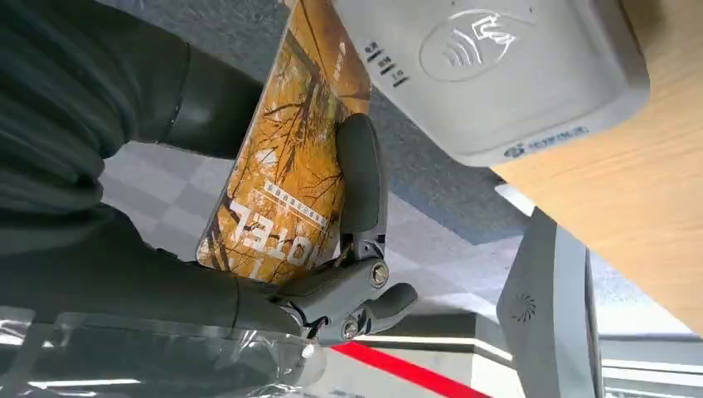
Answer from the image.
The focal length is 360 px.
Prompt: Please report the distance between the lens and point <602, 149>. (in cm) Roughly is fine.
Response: 21 centimeters.

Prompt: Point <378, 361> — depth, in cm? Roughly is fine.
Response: 79 centimeters.

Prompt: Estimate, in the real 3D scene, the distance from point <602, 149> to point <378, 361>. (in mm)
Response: 707 millimeters.

